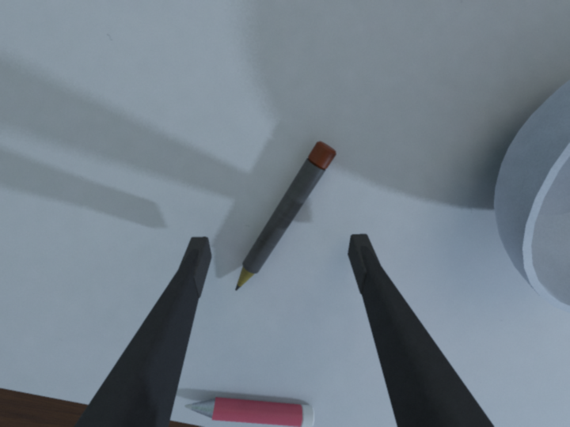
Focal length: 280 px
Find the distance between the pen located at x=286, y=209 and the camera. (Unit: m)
0.132 m.
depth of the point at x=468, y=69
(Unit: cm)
11.7 cm.
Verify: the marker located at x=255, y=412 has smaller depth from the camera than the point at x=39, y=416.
Yes.
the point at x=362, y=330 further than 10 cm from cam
Yes.
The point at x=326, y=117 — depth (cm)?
12.3 cm.
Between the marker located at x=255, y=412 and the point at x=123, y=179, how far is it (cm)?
18.8 cm.
